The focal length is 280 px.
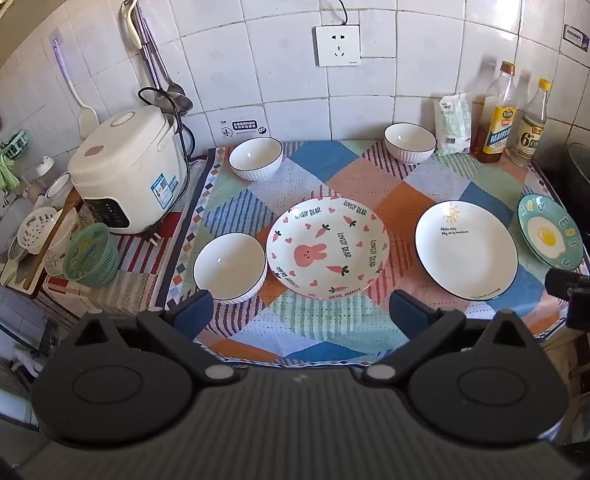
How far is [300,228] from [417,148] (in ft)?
1.10

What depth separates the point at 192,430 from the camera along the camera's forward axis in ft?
0.13

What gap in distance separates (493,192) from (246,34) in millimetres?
637

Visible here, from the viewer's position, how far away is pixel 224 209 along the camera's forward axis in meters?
0.57

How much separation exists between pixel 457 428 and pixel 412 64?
0.63 m

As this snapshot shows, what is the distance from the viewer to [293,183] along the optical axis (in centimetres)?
59.0

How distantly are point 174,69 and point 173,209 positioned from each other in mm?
335

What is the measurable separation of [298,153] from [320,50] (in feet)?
0.83

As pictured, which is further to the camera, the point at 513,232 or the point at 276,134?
the point at 276,134

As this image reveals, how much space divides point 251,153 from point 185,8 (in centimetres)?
38.1

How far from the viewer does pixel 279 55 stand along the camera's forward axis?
50.1cm

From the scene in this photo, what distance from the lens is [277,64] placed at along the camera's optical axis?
20.37 inches

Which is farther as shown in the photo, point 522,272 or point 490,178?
point 490,178

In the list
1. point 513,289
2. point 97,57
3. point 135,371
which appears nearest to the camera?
point 135,371

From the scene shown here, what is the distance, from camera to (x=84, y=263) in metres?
0.50

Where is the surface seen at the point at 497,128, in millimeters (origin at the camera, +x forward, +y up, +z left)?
(483, 229, -460)

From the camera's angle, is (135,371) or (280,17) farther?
(280,17)

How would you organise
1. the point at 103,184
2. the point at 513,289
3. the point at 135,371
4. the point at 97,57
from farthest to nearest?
the point at 97,57, the point at 103,184, the point at 513,289, the point at 135,371

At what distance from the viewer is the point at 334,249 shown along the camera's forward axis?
18.33 inches

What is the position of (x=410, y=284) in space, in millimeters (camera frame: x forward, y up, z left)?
(411, -91, -182)

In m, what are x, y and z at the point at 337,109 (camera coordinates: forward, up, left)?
(0.597, 0.276, -0.093)

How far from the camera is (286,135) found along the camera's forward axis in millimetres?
666

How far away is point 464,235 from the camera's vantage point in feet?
1.45
